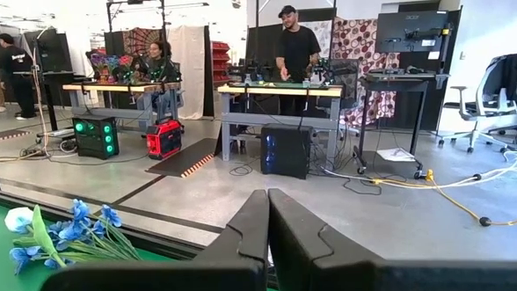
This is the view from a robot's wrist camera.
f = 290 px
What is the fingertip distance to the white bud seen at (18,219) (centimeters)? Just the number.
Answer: 44.0
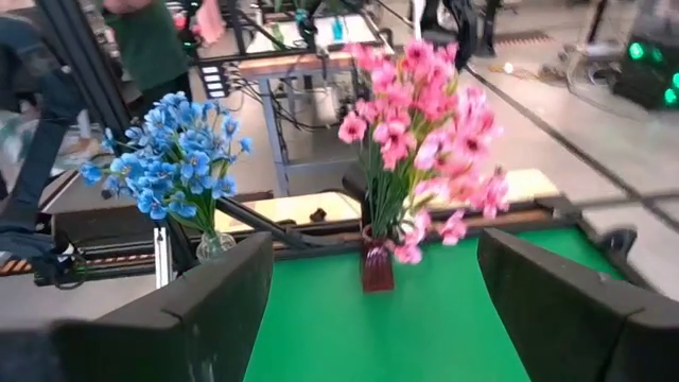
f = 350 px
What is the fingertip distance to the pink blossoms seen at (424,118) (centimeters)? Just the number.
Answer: 24.2
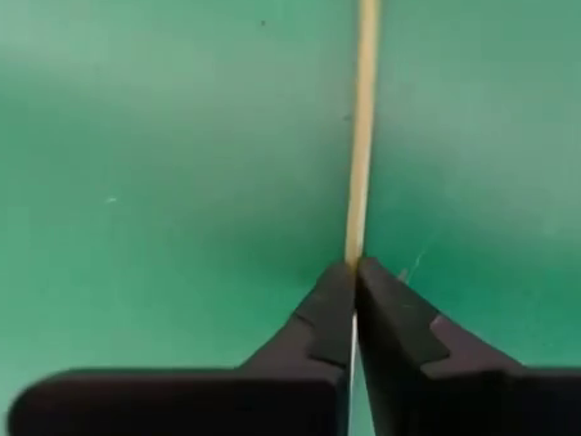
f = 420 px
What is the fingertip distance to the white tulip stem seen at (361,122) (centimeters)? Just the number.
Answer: 4.0
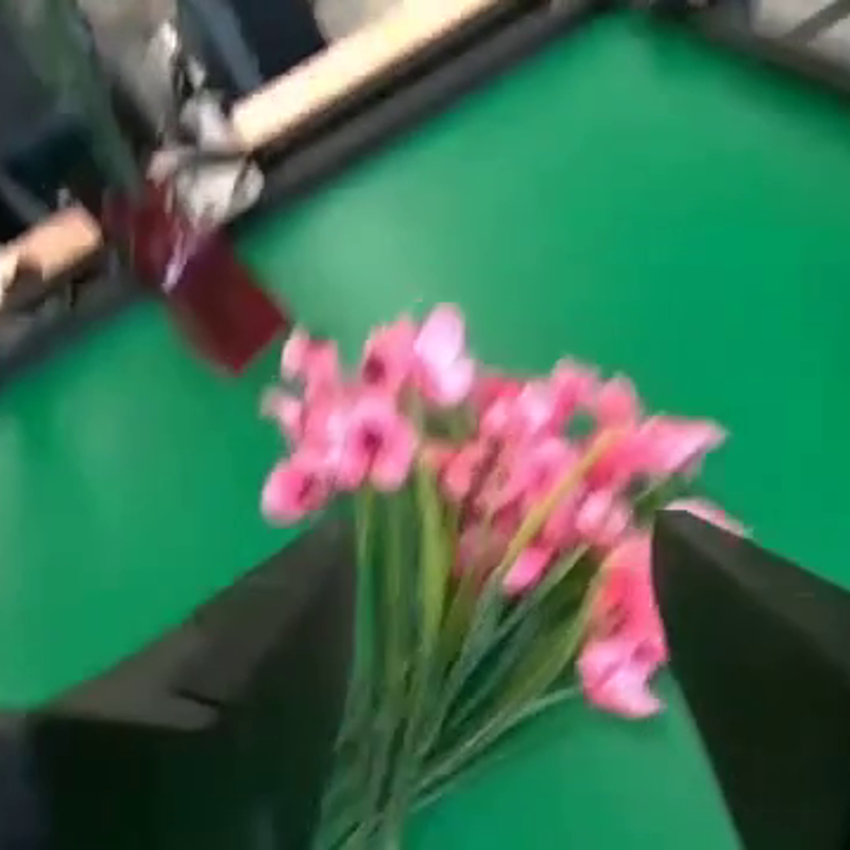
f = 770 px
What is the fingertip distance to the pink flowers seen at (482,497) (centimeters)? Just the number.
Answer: 17.9
